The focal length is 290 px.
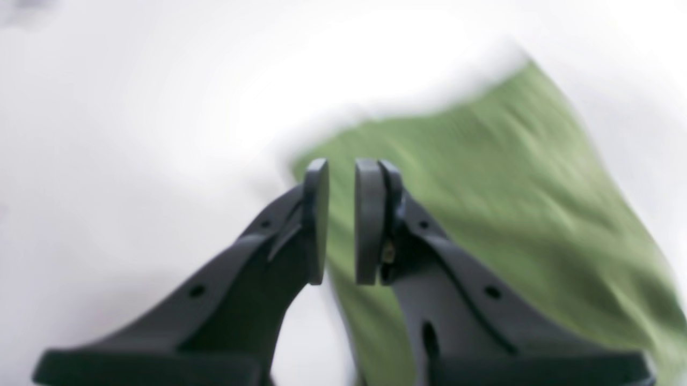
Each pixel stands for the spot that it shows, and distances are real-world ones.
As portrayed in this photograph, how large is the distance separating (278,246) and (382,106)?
20.7 cm

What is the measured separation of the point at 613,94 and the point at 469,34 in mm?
135

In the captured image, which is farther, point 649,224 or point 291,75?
point 291,75

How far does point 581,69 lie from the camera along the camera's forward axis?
258 millimetres

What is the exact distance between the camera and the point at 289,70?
28.5 cm

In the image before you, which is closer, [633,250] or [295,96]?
[633,250]

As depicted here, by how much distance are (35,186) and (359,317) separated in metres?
0.307

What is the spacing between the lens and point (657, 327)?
0.175 metres

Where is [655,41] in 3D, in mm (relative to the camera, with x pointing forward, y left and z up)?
(263, -283, 143)

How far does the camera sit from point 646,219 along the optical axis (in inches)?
7.96

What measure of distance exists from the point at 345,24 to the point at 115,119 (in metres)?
0.247

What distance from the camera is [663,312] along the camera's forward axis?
0.177 meters

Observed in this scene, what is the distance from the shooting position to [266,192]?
0.770ft

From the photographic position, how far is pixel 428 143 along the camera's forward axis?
23.6cm

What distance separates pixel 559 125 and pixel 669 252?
114 millimetres

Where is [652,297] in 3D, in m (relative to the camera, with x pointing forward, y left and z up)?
(0.180, -0.191, -0.064)

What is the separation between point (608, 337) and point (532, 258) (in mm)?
60

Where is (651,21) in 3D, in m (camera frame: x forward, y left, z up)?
(0.272, -0.290, 0.167)

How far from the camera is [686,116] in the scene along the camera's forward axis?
23.1 cm

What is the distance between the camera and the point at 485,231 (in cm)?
20.2
